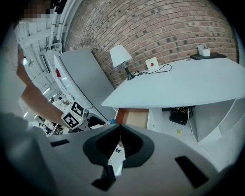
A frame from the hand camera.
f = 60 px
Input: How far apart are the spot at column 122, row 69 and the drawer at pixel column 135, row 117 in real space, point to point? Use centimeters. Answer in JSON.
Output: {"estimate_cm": 68.1}
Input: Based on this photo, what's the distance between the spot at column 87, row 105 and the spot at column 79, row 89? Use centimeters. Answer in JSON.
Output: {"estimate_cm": 23.1}
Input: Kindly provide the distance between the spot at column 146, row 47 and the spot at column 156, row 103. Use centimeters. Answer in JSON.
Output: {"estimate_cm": 65.7}
